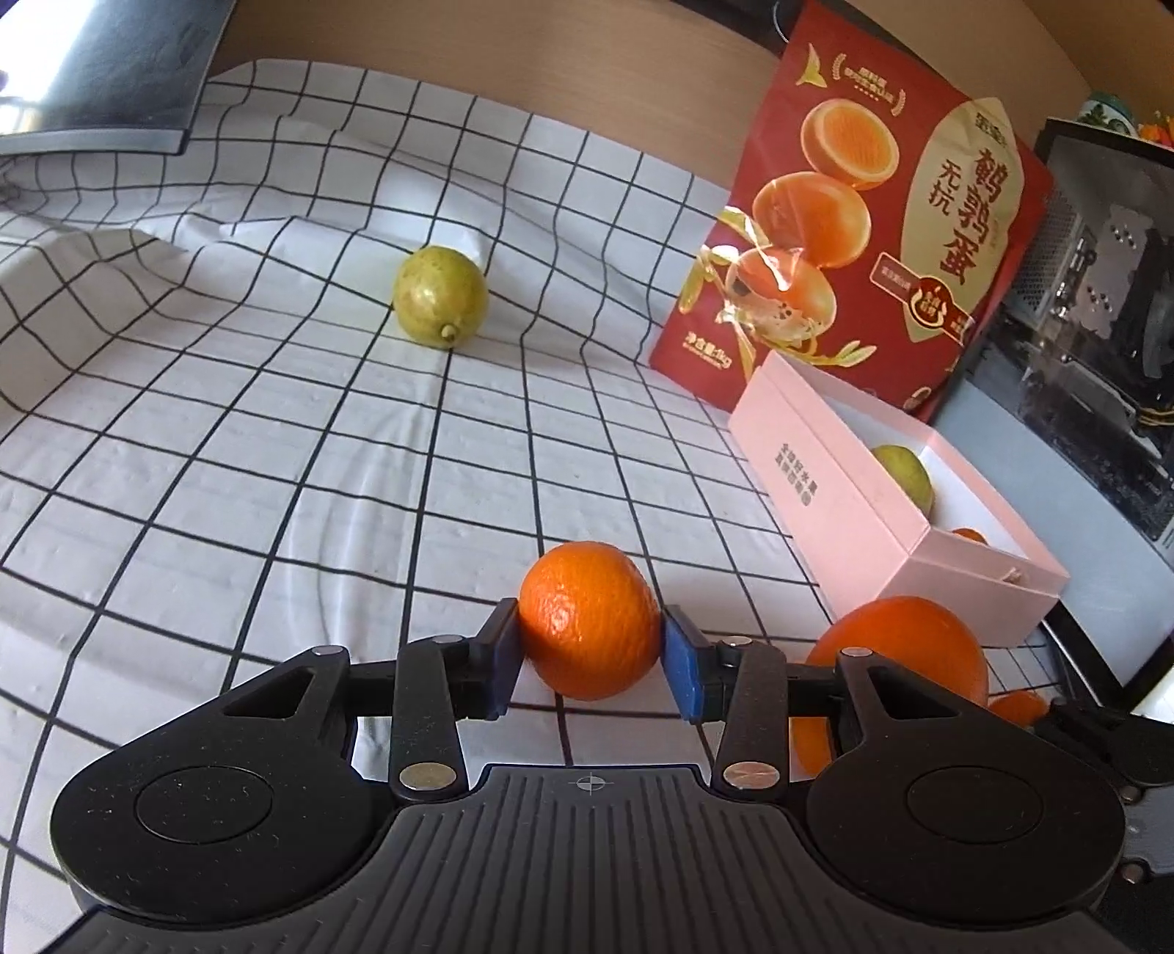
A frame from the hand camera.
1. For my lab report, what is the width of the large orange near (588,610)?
3.5 cm
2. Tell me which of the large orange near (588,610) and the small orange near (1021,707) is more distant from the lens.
the small orange
